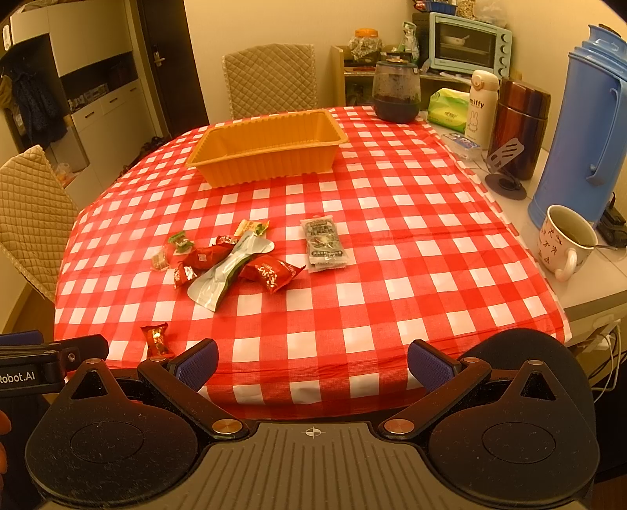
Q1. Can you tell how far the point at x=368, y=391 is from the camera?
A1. 25.7 centimeters

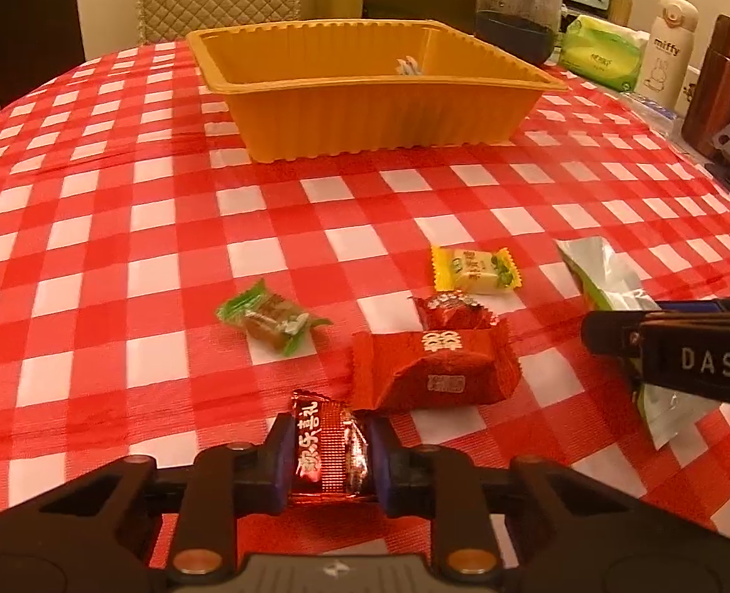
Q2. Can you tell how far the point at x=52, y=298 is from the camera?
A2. 20.6 centimeters

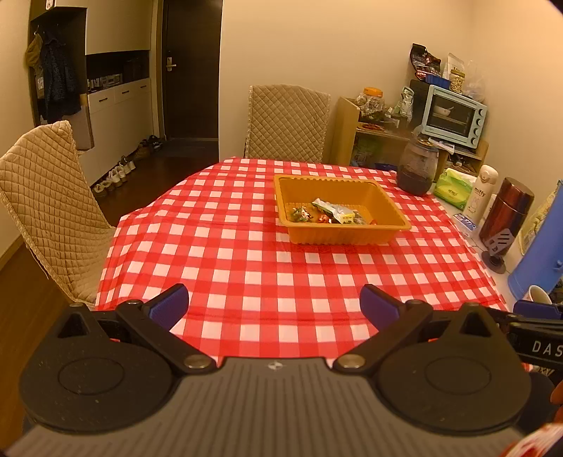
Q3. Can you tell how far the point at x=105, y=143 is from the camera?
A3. 205.7 centimeters

